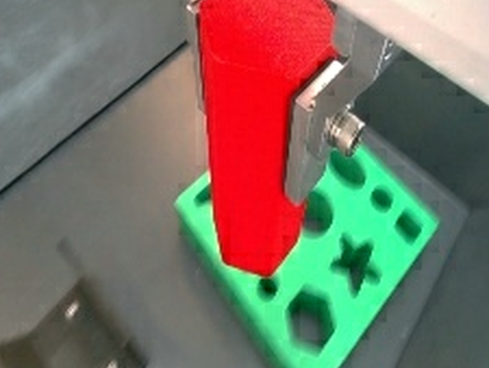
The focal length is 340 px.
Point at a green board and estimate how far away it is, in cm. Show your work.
Position in the image: (364, 229)
Endpoints: (232, 306), (406, 191)
Size in pixels = √((406 - 232)² + (306 - 191)²) = 209 px
Actual size ≈ 24.4 cm
Distance = focal length × actual size / size in pixels = 340 × 24.4 / 209 = 39.7 cm
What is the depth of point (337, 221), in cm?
40.8
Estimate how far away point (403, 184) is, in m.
0.49
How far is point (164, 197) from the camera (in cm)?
47.9
